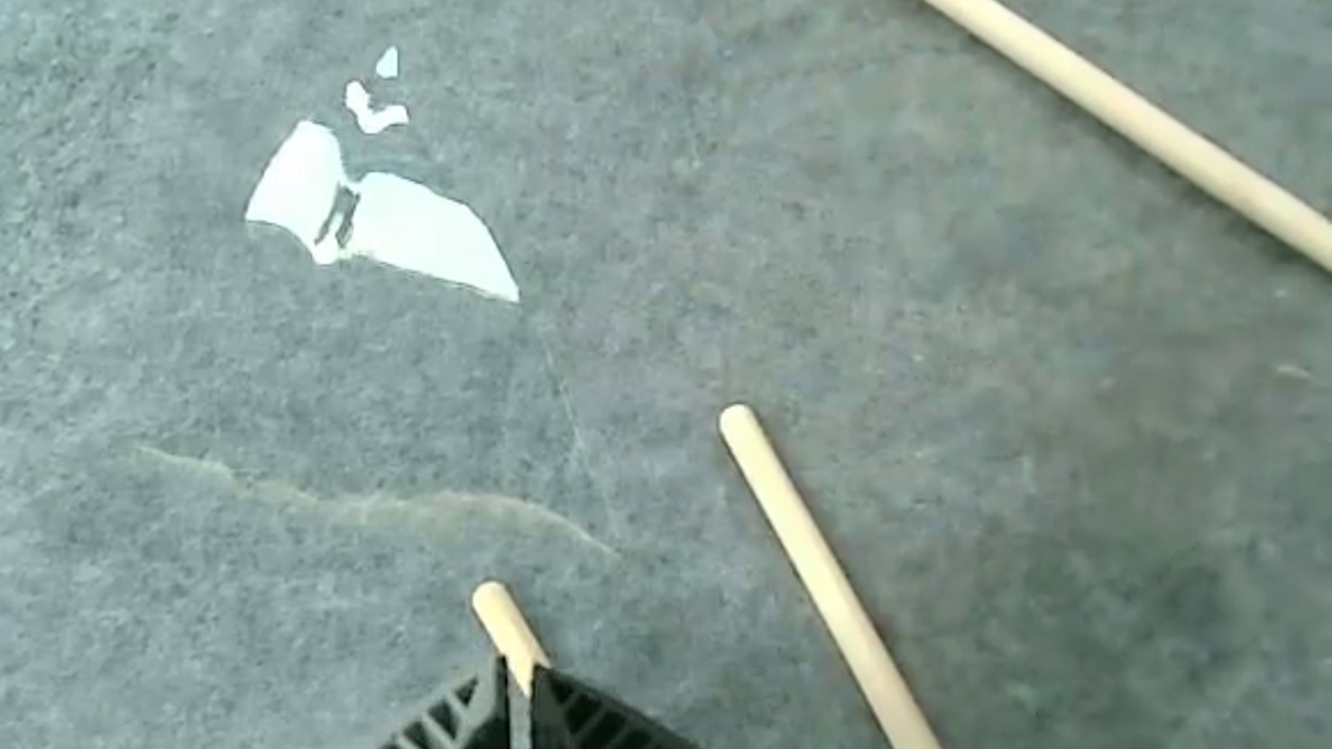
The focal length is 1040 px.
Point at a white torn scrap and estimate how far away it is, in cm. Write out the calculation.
Location: (384, 219)
Opposite edges: (268, 165), (510, 300)
Size in pixels = √((510 − 268)² + (300 − 165)²) = 277 px
True size ≈ 4.8 cm
Distance = focal length × true size ÷ size in pixels = 1040 × 4.8 ÷ 277 = 18.0 cm
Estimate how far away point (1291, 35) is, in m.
0.161
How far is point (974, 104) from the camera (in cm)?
16.6
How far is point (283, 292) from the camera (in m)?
0.174
